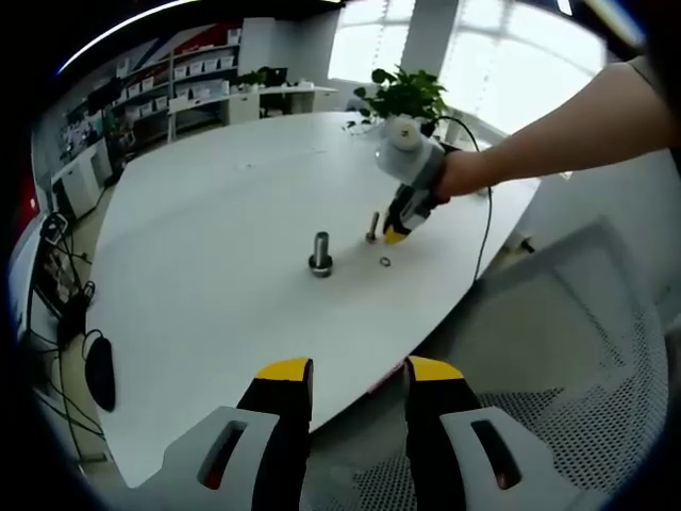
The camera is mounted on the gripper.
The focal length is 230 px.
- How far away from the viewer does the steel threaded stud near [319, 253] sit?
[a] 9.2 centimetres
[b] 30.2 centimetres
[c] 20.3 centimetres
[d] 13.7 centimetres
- b
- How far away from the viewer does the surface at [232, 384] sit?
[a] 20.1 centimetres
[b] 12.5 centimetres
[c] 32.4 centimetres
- a
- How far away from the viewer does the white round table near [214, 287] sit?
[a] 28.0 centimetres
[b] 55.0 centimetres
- a
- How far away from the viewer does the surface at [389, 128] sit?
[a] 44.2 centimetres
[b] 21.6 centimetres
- b
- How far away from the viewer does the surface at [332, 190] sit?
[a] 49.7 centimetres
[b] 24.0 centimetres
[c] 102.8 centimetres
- a
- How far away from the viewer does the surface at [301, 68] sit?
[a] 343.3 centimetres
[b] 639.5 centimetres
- a
